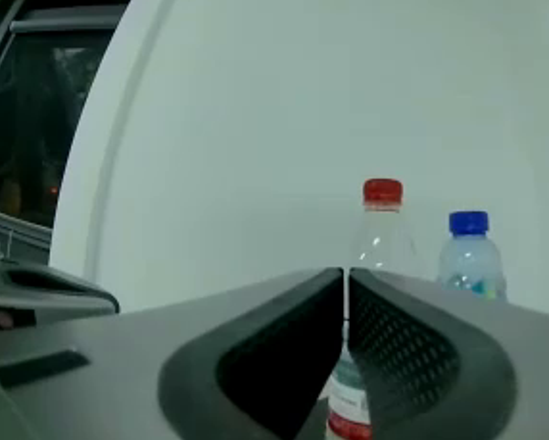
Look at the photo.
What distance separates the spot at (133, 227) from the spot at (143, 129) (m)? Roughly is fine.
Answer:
Looks like 0.19 m.
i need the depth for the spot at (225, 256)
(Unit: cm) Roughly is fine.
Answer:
It's roughly 54 cm from the lens.
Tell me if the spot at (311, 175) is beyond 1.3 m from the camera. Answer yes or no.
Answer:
No.
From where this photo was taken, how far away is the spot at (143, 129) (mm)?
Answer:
577 mm.
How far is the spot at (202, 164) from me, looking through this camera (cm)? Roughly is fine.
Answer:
56 cm.
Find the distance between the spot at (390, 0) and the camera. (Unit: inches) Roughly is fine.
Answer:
The spot at (390, 0) sits about 21 in away.
